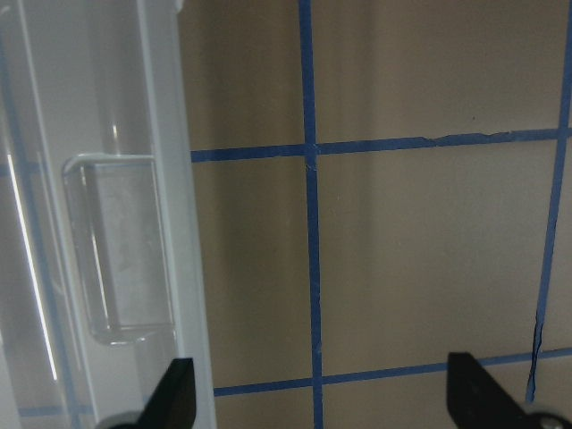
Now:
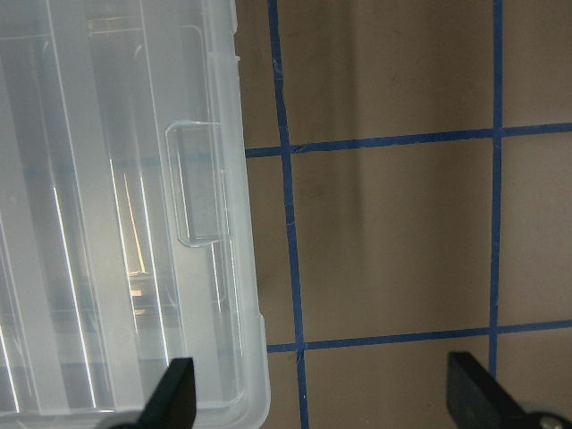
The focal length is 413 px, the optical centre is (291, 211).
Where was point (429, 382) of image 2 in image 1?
out of view
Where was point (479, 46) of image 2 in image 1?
[281, 37]
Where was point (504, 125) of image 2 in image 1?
[318, 141]
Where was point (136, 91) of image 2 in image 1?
out of view
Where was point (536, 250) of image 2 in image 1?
[364, 290]
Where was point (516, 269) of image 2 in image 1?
[341, 312]
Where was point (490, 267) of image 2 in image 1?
[309, 310]
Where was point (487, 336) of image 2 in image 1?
[311, 387]
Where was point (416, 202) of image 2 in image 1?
[213, 234]
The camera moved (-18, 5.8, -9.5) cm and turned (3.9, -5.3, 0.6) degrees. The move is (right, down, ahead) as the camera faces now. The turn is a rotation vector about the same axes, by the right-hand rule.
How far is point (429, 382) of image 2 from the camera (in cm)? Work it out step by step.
In image 1: out of view, so can't triangulate
Estimated depth ≈ 51.8 cm
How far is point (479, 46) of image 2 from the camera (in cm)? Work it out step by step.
In image 1: (281, 37)
Lens distortion: small
Without the rotation = (281, 37) rotated by (-3.9, 5.3, -0.6) degrees = (317, 69)
Disparity in x = 317 - 479 = -162 px
Pixels from centre = 317 - 291 = 26 px
Depth = (focal length * move right - pixels from centre * move ahead) / disparity = (413 * (-18) - 26 * (-9.5)) / (-162) = (-7434 - (-247)) / (-162) = -7187 / (-162) = 44.4 cm
